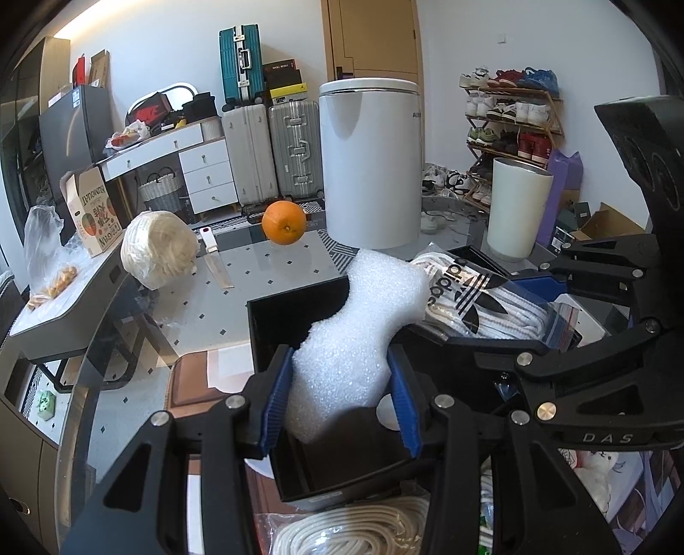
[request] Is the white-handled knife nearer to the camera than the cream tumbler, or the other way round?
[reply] the cream tumbler
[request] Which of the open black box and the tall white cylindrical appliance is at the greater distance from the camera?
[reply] the tall white cylindrical appliance
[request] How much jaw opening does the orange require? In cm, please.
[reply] 6.3 cm
